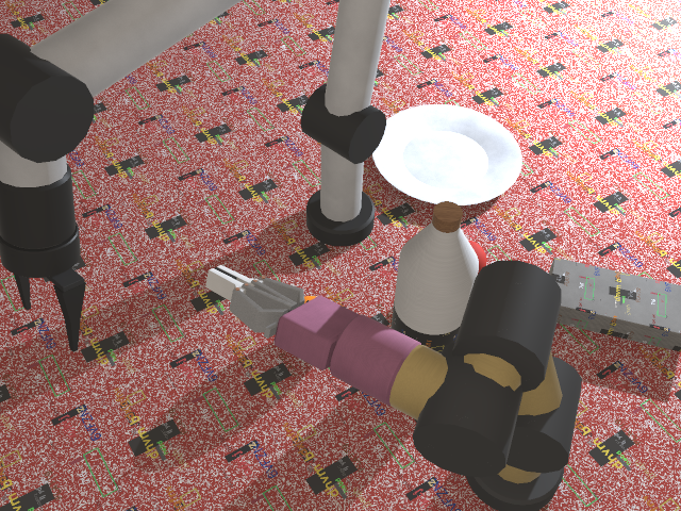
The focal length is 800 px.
foreground pick, the plate at pixel column 448, row 154 vs the box at pixel column 623, row 305:
the box
more distant of the bottle at pixel column 434, row 280 / the spot at column 449, row 168:
the spot at column 449, row 168
the spot at column 505, row 487 range from camera:
911 mm
